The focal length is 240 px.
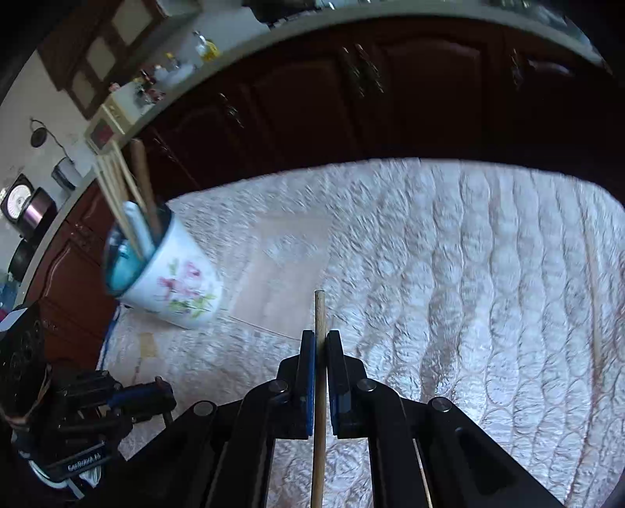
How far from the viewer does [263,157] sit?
29.96 inches

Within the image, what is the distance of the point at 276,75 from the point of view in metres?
0.482

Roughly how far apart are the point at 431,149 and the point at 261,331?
0.679m

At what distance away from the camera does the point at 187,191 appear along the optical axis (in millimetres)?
985

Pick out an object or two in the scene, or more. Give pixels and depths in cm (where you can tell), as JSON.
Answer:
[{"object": "wooden stick", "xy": [319, 390]}, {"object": "pale countertop", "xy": [183, 77]}, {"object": "floral cup", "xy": [172, 281], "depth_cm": 20.7}, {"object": "brown wooden handle", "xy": [142, 183], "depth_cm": 15.5}]

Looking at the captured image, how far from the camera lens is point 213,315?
26.6 cm

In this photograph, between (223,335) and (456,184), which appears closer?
(456,184)

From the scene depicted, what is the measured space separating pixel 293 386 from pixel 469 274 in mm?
178

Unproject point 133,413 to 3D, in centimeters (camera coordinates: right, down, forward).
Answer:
(-13.0, 9.7, 11.4)

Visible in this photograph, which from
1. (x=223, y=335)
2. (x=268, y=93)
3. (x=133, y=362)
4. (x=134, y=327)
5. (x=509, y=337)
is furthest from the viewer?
(x=268, y=93)

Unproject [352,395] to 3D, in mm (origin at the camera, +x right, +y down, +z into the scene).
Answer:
(13, 41, 77)

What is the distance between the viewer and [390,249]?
0.216 metres

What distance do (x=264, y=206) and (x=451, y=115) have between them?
580 mm

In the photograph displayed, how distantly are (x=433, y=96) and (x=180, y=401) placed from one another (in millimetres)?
790

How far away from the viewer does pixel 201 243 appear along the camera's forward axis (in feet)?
1.083

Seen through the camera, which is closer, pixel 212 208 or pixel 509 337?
pixel 509 337

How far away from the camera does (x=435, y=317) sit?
17.9 centimetres

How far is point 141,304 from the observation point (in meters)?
0.198
